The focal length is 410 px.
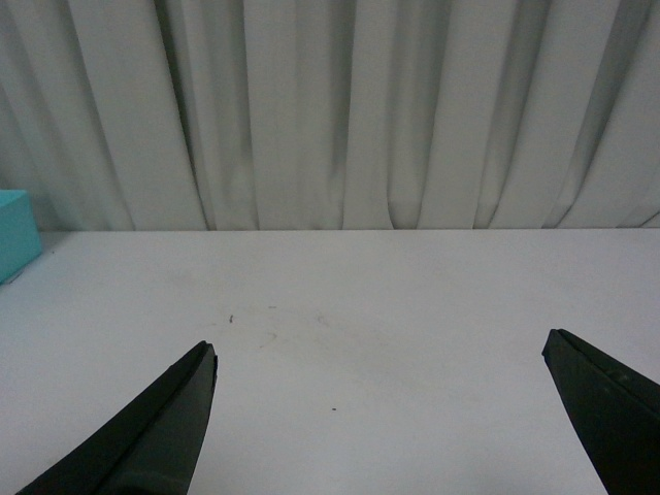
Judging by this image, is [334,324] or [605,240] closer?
[334,324]

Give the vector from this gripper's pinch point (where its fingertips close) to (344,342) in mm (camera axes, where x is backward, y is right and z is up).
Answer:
(-366, 9, -80)

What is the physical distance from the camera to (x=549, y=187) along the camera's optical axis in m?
0.63

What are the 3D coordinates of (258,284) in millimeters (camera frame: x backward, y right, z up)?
(-569, -100, -44)

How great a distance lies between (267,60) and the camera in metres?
0.52

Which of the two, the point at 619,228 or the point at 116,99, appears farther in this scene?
the point at 619,228

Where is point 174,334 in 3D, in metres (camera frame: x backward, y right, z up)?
(-0.478, -0.182, -0.096)

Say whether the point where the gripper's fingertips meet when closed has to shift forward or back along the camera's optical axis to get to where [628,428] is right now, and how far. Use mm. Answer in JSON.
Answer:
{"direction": "back", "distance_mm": 27}

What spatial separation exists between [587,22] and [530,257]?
0.32 meters

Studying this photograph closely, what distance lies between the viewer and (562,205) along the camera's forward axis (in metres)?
0.66

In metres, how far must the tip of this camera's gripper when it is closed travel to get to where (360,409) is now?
0.31

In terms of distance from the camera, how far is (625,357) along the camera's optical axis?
0.44 meters

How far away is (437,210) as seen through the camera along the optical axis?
0.66 meters

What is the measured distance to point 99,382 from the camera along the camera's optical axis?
420mm

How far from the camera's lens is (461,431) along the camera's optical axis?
1.201ft

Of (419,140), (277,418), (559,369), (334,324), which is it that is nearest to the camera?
(559,369)

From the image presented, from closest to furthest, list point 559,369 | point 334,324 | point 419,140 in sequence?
point 559,369 < point 334,324 < point 419,140

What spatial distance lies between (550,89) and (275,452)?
0.55 m

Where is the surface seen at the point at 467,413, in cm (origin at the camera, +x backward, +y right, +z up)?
(-38.3, 12.9, -15.1)

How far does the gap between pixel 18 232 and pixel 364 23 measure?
55.5cm

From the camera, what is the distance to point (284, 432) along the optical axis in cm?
36.6

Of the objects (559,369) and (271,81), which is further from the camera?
(271,81)

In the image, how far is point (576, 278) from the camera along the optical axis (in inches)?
22.90

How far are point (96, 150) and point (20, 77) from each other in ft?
0.40

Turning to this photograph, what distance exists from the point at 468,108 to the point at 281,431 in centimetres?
47.1

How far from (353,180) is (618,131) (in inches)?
15.19

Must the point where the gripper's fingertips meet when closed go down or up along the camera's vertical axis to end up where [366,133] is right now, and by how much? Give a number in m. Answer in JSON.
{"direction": "up", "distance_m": 0.190}
